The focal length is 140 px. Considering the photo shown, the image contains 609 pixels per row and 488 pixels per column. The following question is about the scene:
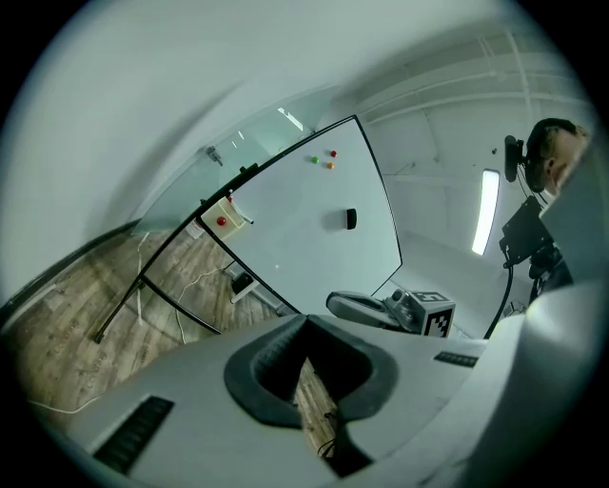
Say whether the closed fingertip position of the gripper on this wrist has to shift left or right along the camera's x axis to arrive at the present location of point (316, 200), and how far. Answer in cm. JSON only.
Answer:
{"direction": "right", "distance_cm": 4.8}

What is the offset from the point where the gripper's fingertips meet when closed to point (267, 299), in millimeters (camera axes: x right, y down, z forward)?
(-659, 969, 2320)

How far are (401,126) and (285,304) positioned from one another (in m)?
3.08

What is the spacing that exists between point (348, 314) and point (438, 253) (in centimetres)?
339.2

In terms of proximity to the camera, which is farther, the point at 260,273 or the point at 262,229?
the point at 260,273

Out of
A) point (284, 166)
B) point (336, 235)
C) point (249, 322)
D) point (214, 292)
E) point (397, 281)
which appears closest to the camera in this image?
point (284, 166)

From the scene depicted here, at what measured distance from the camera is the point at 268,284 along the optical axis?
70.4cm

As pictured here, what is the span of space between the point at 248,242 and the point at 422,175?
292.7 centimetres

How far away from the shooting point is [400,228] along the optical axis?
302.9 cm

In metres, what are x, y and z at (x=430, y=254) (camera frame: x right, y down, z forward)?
(2.590, 0.251, 2.382)

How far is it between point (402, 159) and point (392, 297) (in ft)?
9.92

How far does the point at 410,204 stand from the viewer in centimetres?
249.4

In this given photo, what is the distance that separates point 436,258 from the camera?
7.437ft

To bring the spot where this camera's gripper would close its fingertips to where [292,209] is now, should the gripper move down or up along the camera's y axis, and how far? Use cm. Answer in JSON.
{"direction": "up", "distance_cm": 20.0}

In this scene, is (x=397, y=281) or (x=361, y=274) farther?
(x=397, y=281)

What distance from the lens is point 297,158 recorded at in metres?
0.55

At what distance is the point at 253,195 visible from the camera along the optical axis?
54.2cm

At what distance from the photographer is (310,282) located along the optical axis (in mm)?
792

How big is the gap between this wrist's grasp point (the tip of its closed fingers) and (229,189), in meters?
0.55

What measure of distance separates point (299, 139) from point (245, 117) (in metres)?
1.14

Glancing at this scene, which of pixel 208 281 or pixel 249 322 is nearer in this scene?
pixel 208 281

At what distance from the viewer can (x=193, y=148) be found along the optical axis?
71.3cm

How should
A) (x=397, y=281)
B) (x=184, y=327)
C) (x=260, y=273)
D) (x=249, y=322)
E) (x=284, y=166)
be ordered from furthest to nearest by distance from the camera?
(x=397, y=281)
(x=249, y=322)
(x=184, y=327)
(x=260, y=273)
(x=284, y=166)

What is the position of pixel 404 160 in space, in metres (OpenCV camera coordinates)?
(1.853, -1.514, 2.114)

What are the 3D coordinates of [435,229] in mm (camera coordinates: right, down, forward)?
(2622, -270, 2280)

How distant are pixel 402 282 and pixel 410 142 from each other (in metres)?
2.61

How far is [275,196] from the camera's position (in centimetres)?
57.3
